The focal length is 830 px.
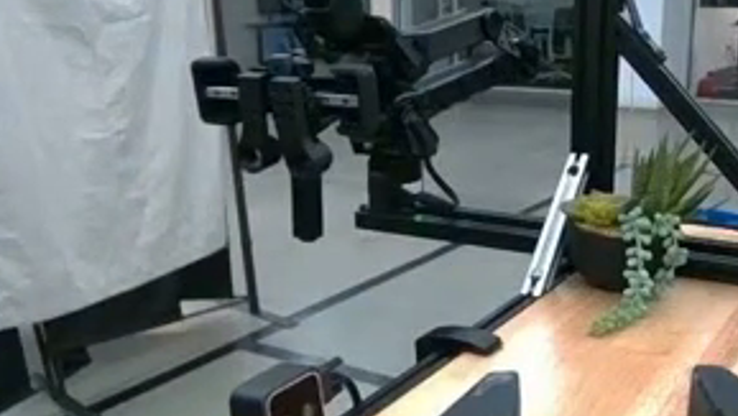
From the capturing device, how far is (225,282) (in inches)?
109.18

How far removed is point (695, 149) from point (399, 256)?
2624 mm

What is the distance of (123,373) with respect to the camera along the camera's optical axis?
7.902 feet

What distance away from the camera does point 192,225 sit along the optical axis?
2497 millimetres

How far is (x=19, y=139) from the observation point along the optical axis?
2.09 meters

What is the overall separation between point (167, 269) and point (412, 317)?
76.7 cm

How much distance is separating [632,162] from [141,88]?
1791 mm

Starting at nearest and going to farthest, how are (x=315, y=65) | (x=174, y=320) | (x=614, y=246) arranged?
(x=614, y=246)
(x=315, y=65)
(x=174, y=320)

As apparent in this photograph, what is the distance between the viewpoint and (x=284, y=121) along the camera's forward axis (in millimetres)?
755

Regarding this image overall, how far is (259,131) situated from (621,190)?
337mm

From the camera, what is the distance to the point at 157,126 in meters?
2.37

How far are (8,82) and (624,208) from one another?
5.711 feet

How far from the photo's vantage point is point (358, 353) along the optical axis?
8.088ft

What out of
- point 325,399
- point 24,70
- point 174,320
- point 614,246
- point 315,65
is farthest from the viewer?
point 174,320

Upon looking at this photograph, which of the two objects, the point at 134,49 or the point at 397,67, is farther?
the point at 134,49

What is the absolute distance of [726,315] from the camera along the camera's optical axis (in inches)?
25.03

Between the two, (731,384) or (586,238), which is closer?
(731,384)

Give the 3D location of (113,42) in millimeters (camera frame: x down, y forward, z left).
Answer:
(-410, 2244, 621)

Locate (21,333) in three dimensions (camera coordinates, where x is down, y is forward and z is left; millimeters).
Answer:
(311, 2182, 831)

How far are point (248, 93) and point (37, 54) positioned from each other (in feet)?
4.94

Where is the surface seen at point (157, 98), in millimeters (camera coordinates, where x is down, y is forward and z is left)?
(-287, 2360, 547)

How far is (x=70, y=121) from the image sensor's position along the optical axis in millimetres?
2184

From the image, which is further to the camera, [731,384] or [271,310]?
[271,310]
